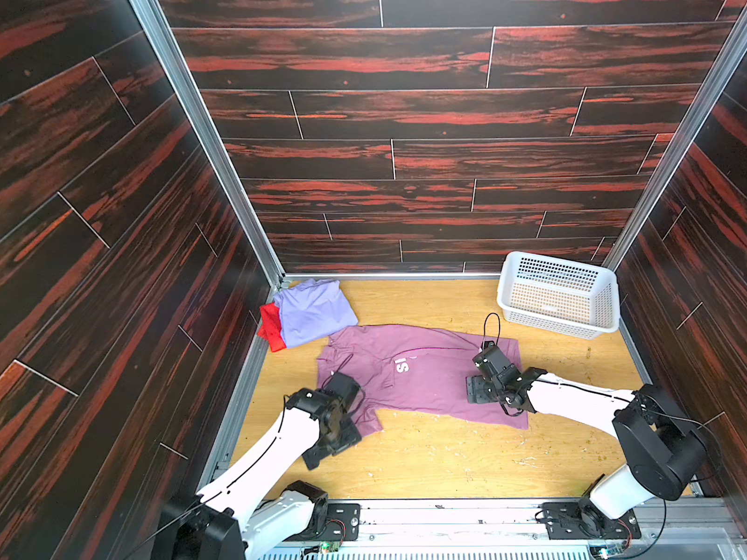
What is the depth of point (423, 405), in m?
0.93
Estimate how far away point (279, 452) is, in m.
0.50
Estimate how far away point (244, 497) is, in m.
0.43
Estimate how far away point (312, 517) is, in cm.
64.5
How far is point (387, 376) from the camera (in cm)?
97.2
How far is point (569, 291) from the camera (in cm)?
116.8
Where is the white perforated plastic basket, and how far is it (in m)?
(567, 297), 1.159 m
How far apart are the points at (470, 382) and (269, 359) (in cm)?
60.9
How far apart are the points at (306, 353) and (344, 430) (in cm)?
36.4
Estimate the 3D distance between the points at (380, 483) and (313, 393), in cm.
34.4
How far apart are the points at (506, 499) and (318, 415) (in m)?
0.51
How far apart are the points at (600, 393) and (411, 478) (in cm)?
49.5
